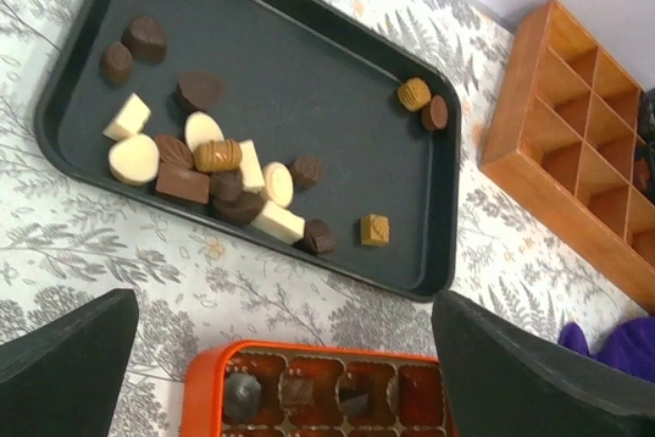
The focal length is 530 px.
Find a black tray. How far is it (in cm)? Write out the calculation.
Location: (310, 70)
Endpoints: (71, 33), (458, 171)
Apparent span = sqrt((458 - 71)**2 + (171 - 33)**2) = 411 px
Real span ~ 34.2 cm
Depth = focal length * real span / apparent span = 530 * 34.2 / 411 = 44.1 cm
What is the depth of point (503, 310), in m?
0.503
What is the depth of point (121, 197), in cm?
35.0
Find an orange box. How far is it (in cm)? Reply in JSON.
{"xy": [321, 361], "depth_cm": 35.4}
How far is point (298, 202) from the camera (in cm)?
41.8
